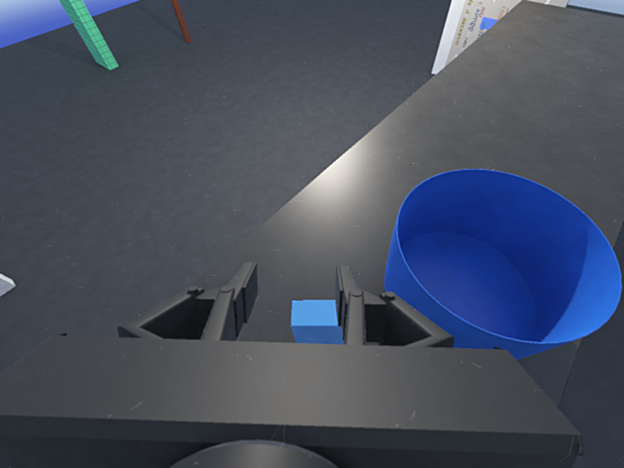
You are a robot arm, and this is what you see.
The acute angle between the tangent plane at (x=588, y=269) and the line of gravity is 2°.
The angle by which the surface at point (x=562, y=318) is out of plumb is 4°.
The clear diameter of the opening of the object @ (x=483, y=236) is 25 cm.
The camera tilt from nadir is 35°.
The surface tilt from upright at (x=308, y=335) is 0°.
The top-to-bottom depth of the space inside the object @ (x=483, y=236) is 15 cm.
